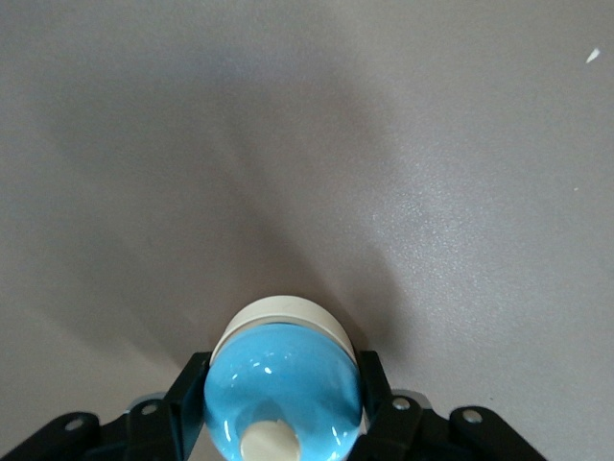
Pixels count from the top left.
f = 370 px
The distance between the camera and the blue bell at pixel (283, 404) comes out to 12 centimeters.
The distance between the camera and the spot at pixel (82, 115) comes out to 14 centimeters.
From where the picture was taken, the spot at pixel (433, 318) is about 15 centimeters away.
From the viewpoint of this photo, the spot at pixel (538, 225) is 14 centimeters away.
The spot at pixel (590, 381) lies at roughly 15 centimeters from the camera.
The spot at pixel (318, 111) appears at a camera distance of 14 centimeters.
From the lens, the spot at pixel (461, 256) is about 14 centimeters away.
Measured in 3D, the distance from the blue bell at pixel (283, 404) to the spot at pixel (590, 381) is 13 centimeters.
